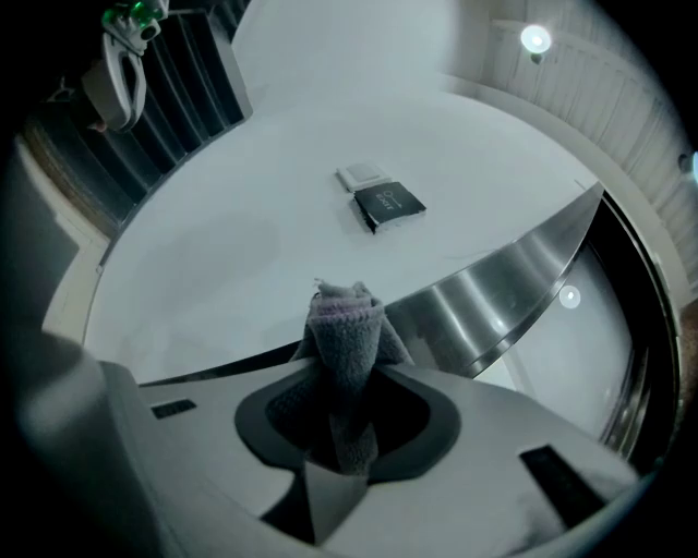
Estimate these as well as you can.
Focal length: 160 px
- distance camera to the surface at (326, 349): 8 cm
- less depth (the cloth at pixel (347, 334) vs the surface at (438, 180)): the cloth at pixel (347, 334)
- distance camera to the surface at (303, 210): 26 cm
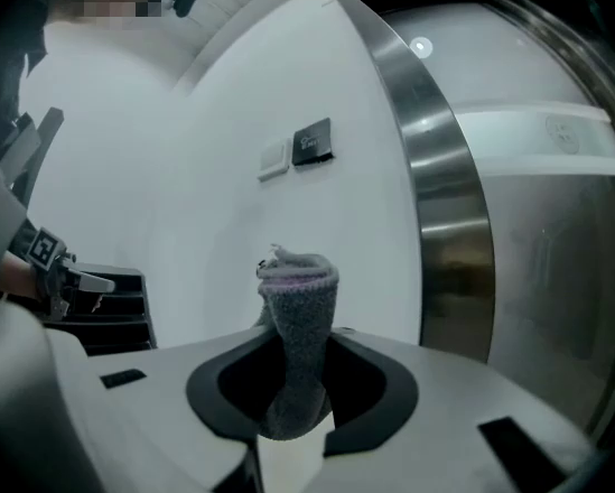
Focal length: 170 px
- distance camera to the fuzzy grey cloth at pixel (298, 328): 8 cm
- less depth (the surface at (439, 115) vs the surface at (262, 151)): the surface at (439, 115)
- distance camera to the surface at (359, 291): 21 cm
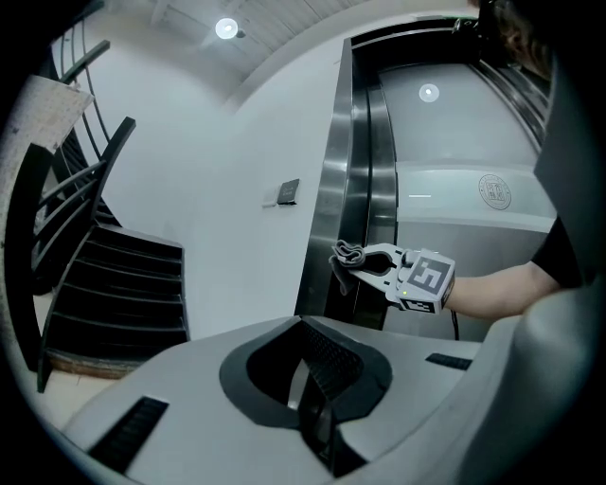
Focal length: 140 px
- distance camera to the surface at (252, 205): 65 cm
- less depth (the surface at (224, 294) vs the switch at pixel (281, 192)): the switch at pixel (281, 192)
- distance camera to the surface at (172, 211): 147 cm
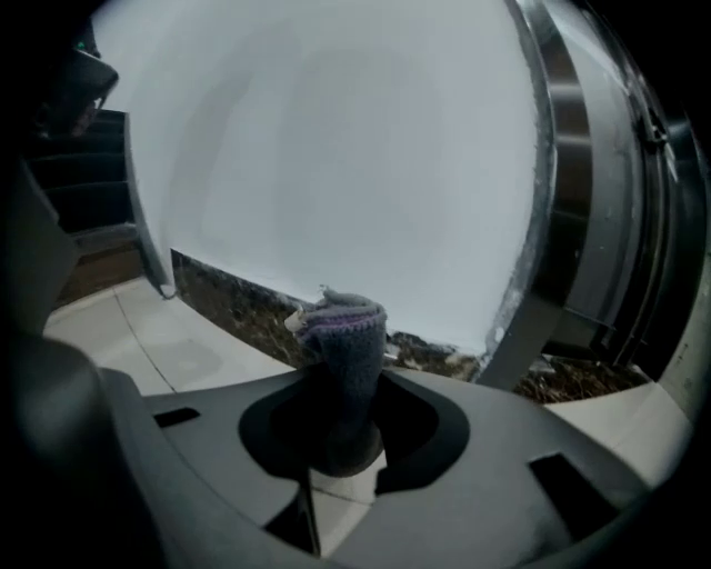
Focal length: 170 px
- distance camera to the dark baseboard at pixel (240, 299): 22 cm
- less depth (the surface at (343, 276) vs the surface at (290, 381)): the surface at (290, 381)
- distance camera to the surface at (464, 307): 18 cm
